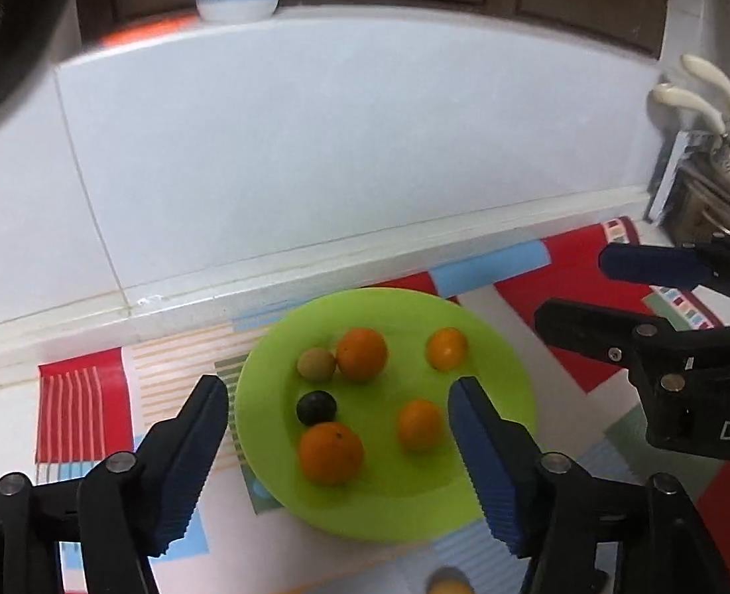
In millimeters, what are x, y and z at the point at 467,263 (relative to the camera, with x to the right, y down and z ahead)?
(104, -33, 403)

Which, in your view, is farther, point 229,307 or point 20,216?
point 229,307

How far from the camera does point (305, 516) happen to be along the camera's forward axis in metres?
0.214

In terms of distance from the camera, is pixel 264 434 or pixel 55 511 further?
pixel 264 434

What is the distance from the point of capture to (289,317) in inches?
12.99

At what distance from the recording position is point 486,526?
0.228 metres

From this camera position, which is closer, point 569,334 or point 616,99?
point 569,334

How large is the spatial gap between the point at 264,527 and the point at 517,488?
0.207 m

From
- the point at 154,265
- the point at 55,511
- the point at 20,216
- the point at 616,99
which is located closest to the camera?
the point at 55,511

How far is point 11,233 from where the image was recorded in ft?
0.693

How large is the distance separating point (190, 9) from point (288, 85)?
102 mm

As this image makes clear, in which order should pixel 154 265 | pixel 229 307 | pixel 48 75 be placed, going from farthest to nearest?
pixel 229 307 → pixel 154 265 → pixel 48 75

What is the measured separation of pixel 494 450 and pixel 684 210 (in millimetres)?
607

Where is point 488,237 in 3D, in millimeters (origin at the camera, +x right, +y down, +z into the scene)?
(128, -61, 405)

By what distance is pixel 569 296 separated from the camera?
39.6 cm

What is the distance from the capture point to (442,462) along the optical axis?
0.259 m

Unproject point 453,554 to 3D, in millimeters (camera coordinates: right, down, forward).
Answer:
(57, 161, 215)

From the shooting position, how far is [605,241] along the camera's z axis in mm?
463

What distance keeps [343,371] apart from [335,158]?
159 millimetres

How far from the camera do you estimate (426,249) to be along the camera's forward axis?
37.9 centimetres

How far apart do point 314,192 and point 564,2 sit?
372mm

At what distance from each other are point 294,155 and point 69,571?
1.099ft

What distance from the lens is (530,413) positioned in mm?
274
